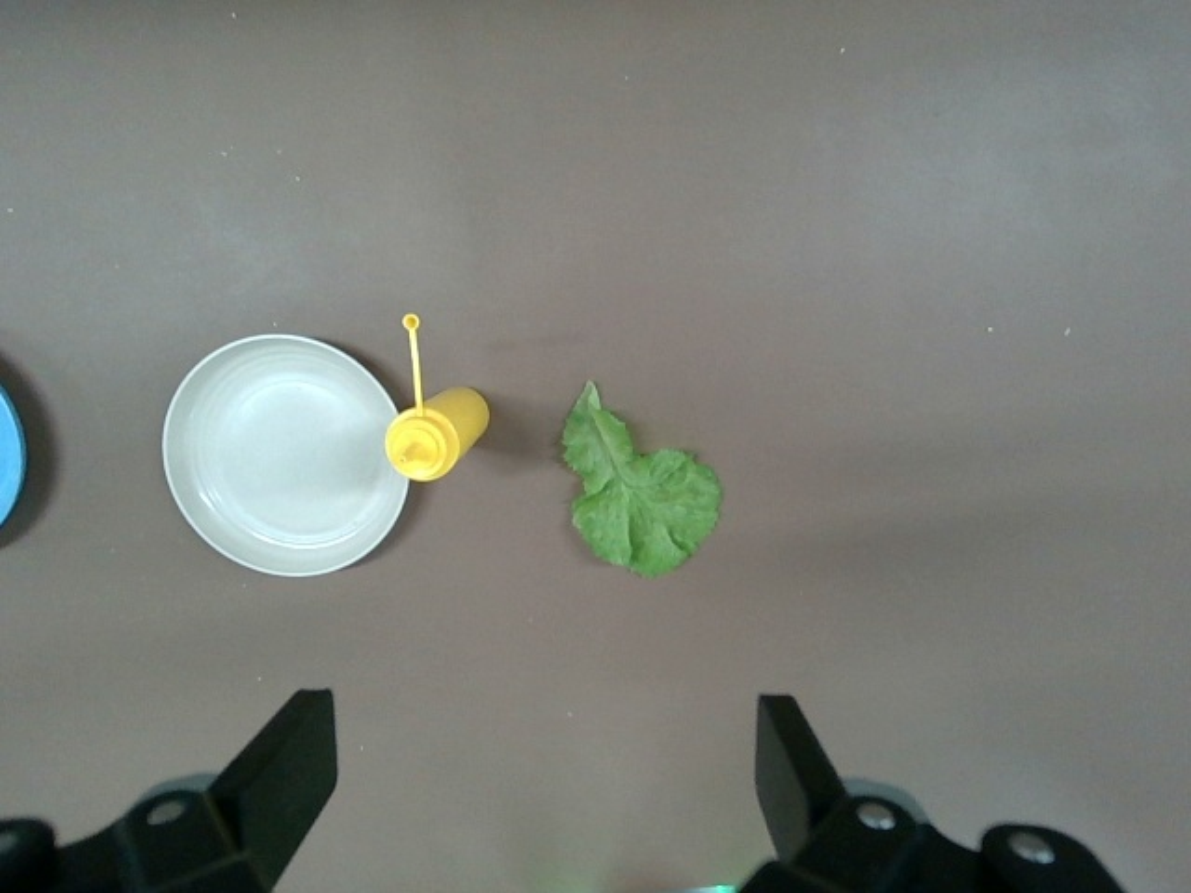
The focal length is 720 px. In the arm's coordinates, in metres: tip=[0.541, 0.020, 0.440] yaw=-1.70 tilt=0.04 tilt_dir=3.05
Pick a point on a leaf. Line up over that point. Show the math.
Leaf: pixel (646, 510)
Going straight down, the gripper lands at: (580, 441)
Gap right in the image ≈ 0.054 m
Gap up in the image ≈ -0.059 m
Image right, in the arm's axes = (cos(yaw), sin(yaw)) = (cos(-1.70), sin(-1.70)) = (-0.129, -0.992)
Image up, in the arm's axes = (-sin(yaw), cos(yaw)) = (0.992, -0.129)
Move = gap right × image right + gap up × image up = 0.054 × (-0.129, -0.992) + (-0.059) × (0.992, -0.129) = (-0.065, -0.046) m
Goal = tip + move = (0.541, 0.020) + (-0.065, -0.046) = (0.476, -0.026) m
Length of the move = √((-0.065)² + (-0.046)²) = 0.080 m
Lined up before the move (within 0.02 m)? 0.080 ≥ 0.02, so no
